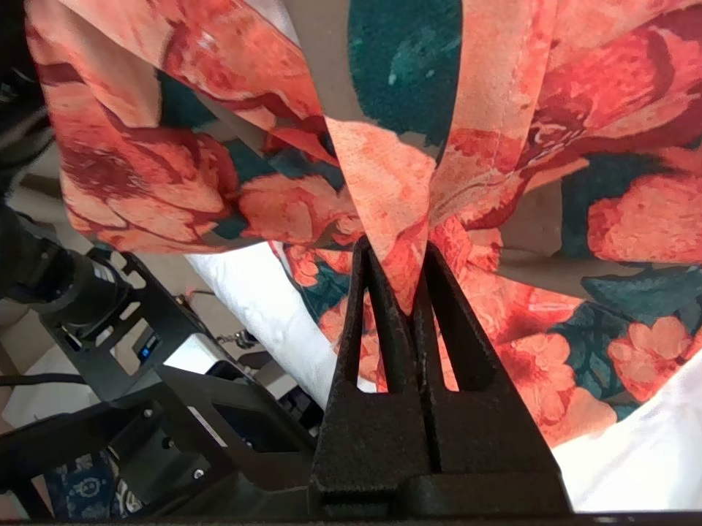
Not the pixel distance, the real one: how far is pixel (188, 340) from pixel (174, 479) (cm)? That's roughly 33.0 centimeters.
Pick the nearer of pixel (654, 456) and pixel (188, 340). The nearer one is pixel (654, 456).
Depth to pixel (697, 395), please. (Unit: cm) 37.1 centimeters.
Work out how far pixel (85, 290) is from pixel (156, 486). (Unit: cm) 38.9 centimeters
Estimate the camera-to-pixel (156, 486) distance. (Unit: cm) Around 31.5 centimeters.
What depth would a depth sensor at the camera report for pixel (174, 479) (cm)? Depth: 31.6 centimeters.
